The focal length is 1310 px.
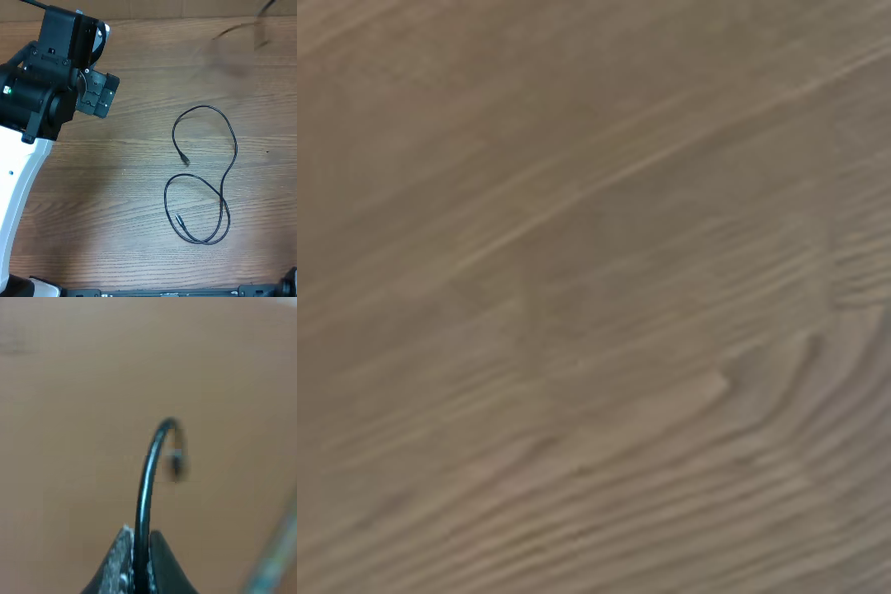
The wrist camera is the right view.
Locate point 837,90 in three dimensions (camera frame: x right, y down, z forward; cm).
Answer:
(9.0, -7.7, 48.3)

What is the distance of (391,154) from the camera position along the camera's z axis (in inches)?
23.63

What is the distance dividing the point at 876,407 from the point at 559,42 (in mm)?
212

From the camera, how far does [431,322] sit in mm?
571

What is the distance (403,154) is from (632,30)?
4.63 inches

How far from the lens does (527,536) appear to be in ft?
1.720

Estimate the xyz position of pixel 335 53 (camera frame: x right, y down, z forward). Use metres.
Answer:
(-0.108, -0.107, 0.631)

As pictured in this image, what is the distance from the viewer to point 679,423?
495 mm

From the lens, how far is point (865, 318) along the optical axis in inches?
18.09

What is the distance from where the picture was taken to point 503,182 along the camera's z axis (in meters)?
0.564

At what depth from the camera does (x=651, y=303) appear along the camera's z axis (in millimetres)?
512

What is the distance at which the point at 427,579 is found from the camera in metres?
0.547

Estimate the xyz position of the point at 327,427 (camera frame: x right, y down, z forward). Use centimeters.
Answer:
(-10.4, 5.4, 59.0)

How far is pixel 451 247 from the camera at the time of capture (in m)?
0.572

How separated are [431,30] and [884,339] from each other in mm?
258

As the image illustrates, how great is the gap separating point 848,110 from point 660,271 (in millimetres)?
95
